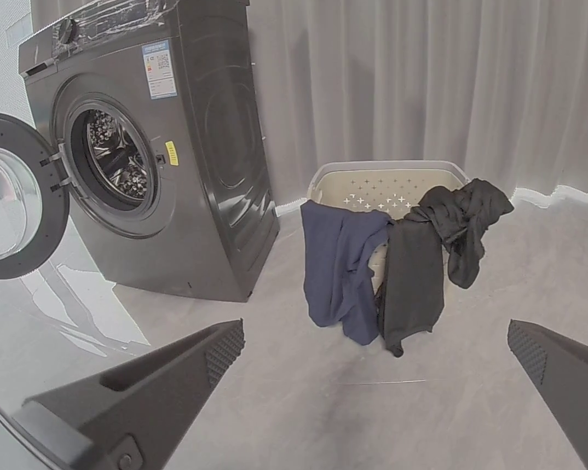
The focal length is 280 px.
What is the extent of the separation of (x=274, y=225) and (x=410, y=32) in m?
0.87

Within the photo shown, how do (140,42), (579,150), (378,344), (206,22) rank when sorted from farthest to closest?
(579,150)
(378,344)
(206,22)
(140,42)

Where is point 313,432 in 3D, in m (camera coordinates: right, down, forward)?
(0.021, 0.417, 0.559)

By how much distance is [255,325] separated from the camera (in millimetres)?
819

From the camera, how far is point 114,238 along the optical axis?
854 millimetres

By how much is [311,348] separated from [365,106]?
2.717 feet

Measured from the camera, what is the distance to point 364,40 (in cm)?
82.4

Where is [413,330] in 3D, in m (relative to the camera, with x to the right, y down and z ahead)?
(0.258, 0.224, 0.604)

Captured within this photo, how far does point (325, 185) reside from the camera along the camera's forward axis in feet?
2.51

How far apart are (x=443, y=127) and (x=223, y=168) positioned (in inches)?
31.48

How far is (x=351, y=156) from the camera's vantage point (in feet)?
3.76

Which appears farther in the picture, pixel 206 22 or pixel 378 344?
pixel 378 344

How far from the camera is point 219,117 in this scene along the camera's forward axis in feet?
2.21

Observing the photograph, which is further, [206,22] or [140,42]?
[206,22]

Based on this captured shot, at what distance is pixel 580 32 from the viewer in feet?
1.73

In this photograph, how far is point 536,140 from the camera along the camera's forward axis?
0.86 meters

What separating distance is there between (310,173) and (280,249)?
35.4 cm

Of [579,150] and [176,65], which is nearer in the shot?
[176,65]

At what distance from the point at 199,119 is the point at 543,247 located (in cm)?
115.1

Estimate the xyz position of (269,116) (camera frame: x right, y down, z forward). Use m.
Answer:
(-0.107, -0.449, 1.060)

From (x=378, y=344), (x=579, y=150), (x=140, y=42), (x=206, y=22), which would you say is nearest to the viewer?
(x=140, y=42)

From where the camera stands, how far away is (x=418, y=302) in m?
0.59

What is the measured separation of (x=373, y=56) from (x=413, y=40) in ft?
0.53
